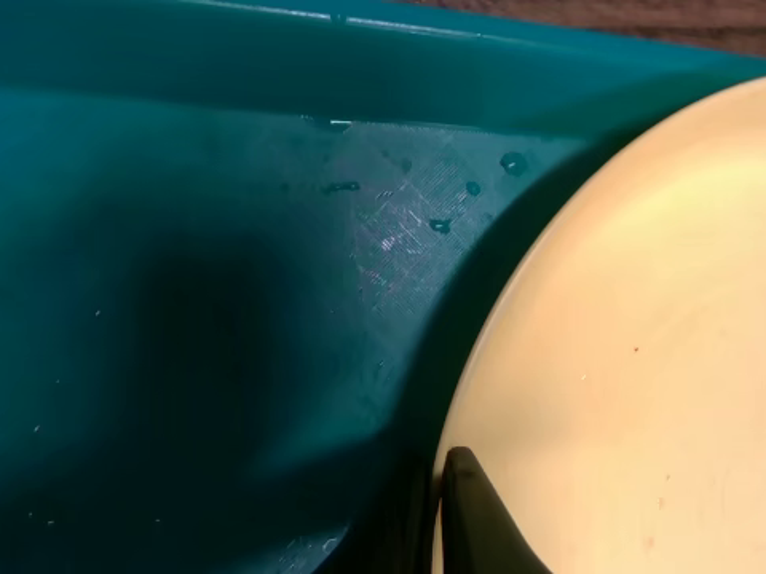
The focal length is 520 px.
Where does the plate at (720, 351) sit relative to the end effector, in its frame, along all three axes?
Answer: 6.7 cm right, 0.6 cm up and 3.0 cm forward
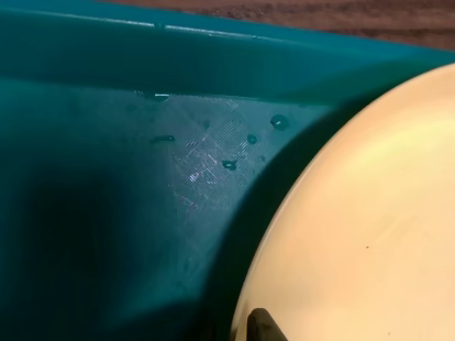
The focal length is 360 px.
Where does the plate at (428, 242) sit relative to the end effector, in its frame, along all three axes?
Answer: 6.8 cm right, 0.6 cm up and 3.2 cm forward
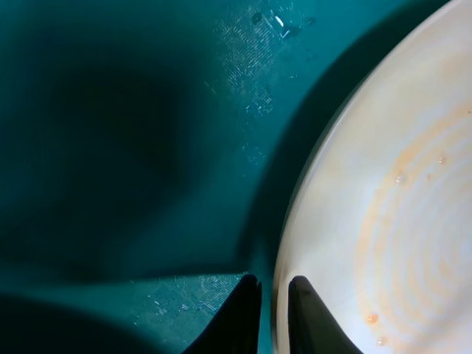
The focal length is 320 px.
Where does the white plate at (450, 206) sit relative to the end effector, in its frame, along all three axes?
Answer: 6.5 cm right, 1.2 cm up and 2.8 cm forward
